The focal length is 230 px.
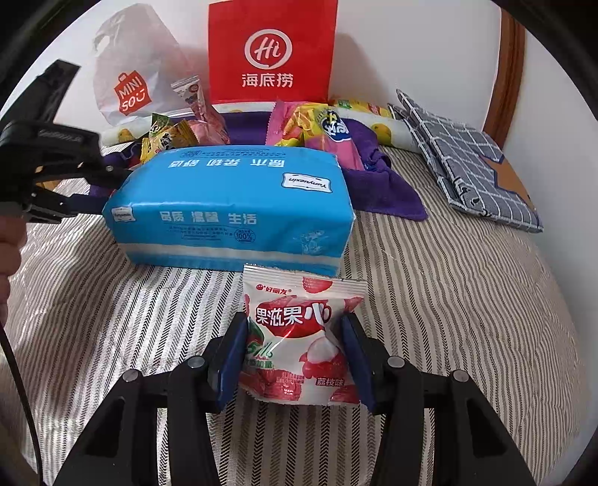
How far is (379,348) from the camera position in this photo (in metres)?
0.083

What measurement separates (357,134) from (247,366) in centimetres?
32.3

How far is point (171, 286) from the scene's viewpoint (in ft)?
0.457

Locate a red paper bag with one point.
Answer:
[270, 52]

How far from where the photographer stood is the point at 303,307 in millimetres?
103

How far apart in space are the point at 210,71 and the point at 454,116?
0.589m

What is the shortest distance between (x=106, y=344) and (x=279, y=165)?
16.2 cm

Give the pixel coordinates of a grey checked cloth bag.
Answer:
(464,164)

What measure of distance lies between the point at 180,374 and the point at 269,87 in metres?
0.443

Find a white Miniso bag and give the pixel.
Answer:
(130,75)

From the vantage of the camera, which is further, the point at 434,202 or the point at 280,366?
the point at 434,202

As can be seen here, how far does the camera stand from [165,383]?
6.5 centimetres

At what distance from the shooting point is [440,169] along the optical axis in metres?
0.260

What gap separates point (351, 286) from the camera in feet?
0.377

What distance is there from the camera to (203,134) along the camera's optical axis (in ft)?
0.717

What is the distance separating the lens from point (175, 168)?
5.04 inches

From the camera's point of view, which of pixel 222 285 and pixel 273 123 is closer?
pixel 222 285

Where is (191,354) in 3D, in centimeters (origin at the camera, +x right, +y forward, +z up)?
(-5.7, 11.0, -5.2)

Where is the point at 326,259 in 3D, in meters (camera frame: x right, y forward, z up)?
(0.018, 0.136, 0.000)

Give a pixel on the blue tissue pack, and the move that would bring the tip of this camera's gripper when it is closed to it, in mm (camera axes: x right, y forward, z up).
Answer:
[232, 206], offset (-33, -19, 63)
